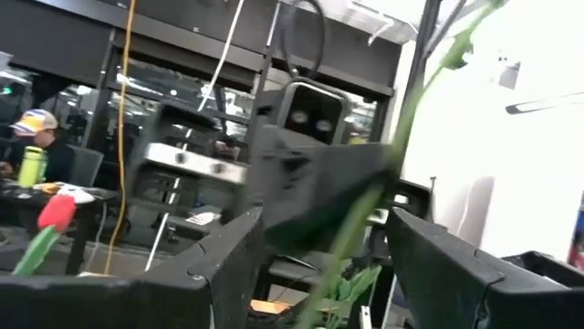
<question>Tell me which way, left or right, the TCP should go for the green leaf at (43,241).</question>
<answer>left</answer>
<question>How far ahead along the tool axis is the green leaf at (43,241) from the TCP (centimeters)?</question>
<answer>18.3 centimeters</answer>
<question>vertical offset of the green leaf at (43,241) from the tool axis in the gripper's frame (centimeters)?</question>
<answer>13.5 centimeters down</answer>
